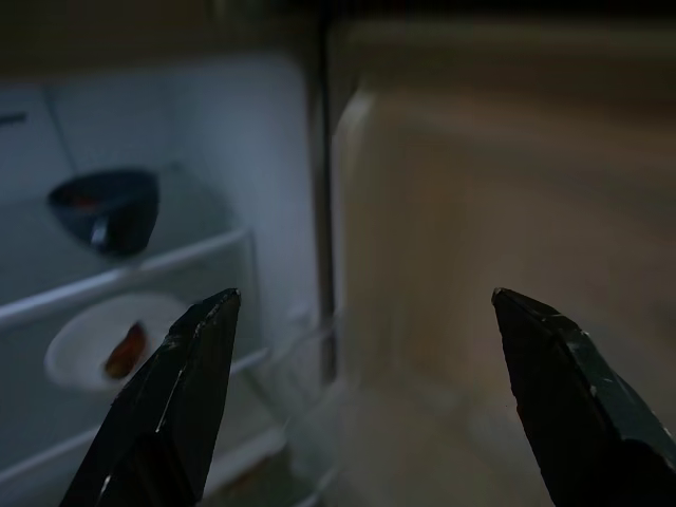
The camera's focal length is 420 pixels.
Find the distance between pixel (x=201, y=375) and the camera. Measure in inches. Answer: 3.2 inches
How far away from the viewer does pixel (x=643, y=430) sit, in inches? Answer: 2.5 inches
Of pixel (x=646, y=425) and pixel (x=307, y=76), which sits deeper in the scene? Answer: pixel (x=307, y=76)
